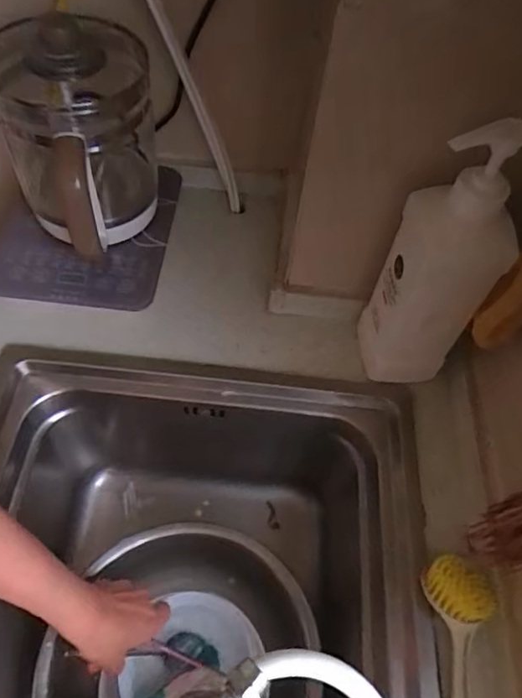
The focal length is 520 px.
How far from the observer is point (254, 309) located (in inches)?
23.65

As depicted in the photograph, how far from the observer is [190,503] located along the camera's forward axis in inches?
27.67

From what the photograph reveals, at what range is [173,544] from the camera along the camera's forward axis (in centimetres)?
65.1

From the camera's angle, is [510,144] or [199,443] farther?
[199,443]

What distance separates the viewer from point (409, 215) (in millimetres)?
452

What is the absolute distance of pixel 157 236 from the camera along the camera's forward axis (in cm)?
61.3

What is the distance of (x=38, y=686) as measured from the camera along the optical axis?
0.50m

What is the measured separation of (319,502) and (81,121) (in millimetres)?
521

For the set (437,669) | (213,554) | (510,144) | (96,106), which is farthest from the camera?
(213,554)

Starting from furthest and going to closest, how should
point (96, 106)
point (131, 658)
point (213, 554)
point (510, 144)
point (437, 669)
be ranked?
point (213, 554) → point (131, 658) → point (96, 106) → point (437, 669) → point (510, 144)

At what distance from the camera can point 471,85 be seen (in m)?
0.54

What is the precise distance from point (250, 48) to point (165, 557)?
0.72 m

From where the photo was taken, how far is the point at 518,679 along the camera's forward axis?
399 mm

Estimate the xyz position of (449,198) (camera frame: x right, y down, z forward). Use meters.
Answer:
(0.148, -0.118, 0.408)

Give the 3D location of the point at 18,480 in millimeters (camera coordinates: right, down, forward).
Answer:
(-246, 133, 525)

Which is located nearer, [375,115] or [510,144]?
[510,144]

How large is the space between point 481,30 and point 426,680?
581 millimetres

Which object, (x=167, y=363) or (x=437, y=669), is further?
(x=167, y=363)

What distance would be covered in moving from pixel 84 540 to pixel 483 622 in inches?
19.05

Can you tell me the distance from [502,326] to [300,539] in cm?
40.0

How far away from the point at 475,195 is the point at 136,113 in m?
0.31

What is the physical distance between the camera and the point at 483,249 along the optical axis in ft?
1.35

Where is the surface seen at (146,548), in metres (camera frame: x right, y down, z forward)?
(-0.143, 0.248, 0.645)
